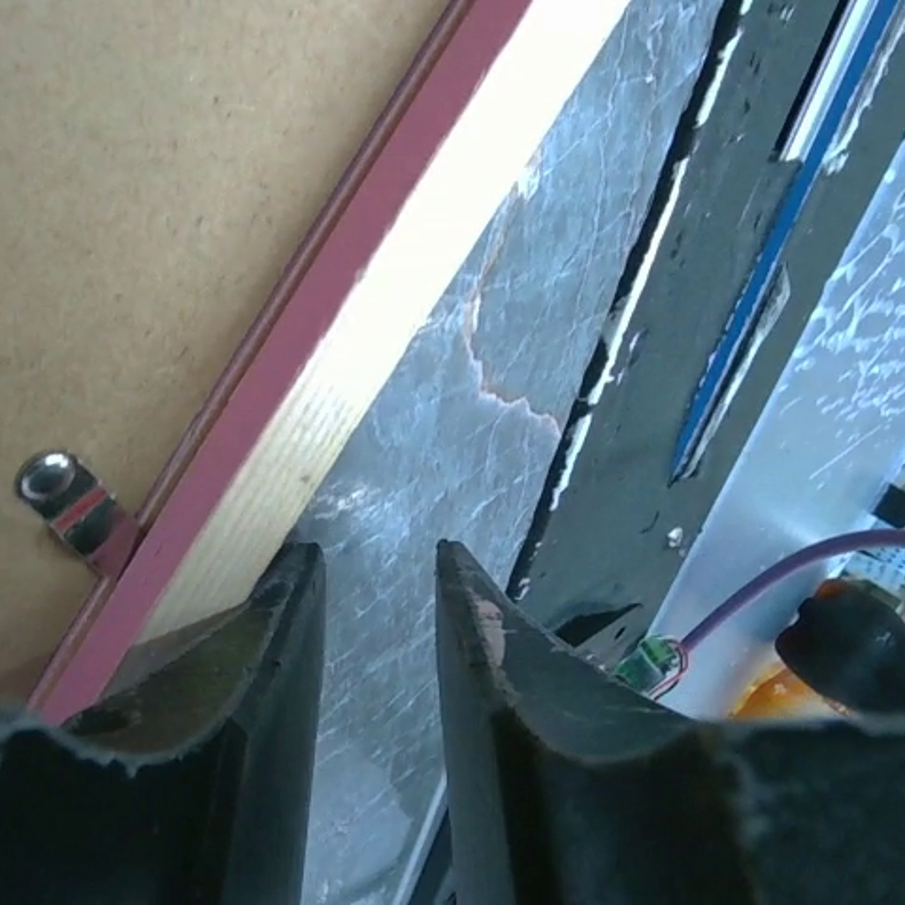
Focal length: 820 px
Aligning the TCP with the metal clip @ (66, 500) requires a shift to the left.
Measured from the camera, the metal clip @ (66, 500) is 105 mm away.
